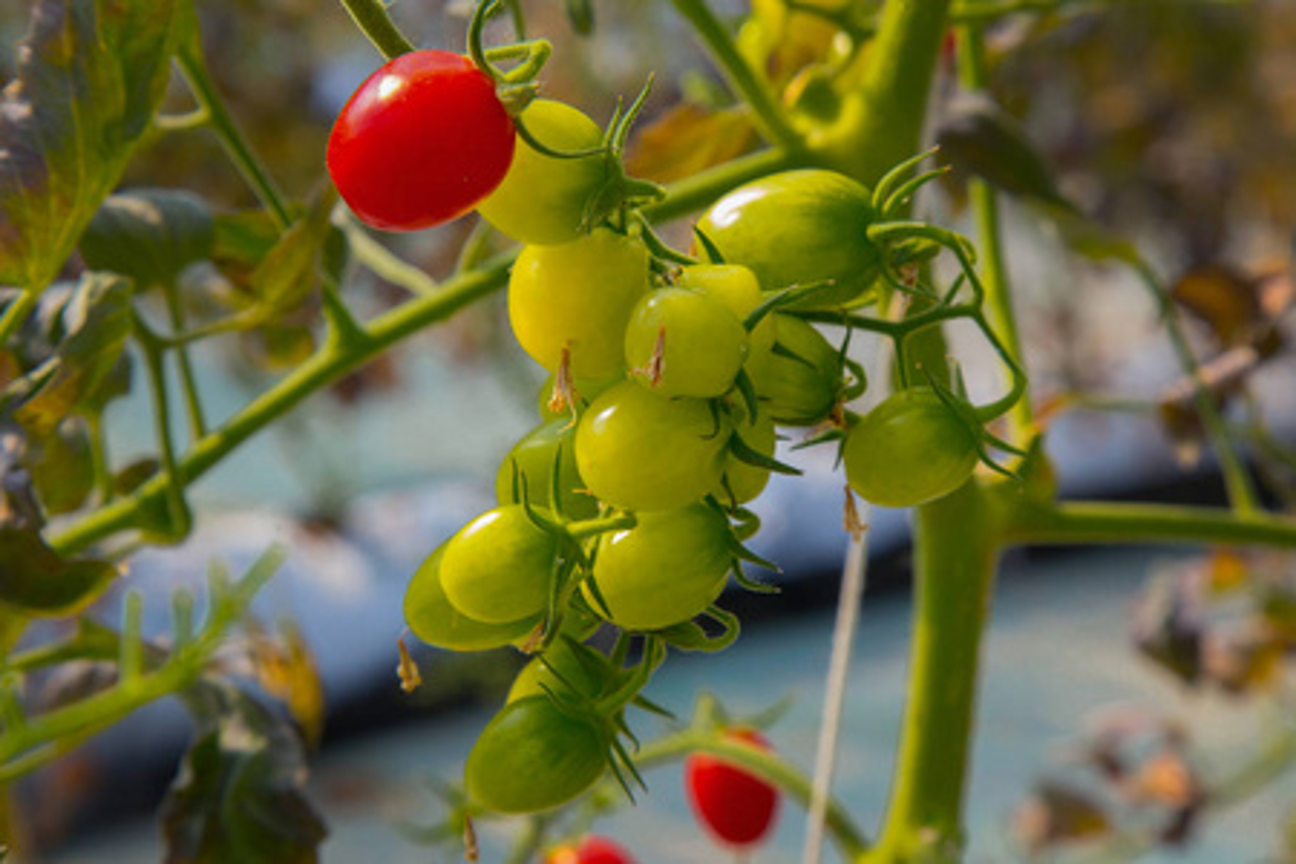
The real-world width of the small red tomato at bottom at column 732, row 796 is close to 19 mm.
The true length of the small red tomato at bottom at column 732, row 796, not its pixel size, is 29 mm.
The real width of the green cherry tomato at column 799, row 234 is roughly 19 mm.
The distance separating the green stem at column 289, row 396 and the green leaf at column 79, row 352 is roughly 40 mm.
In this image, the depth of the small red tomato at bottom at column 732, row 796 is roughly 509 mm.
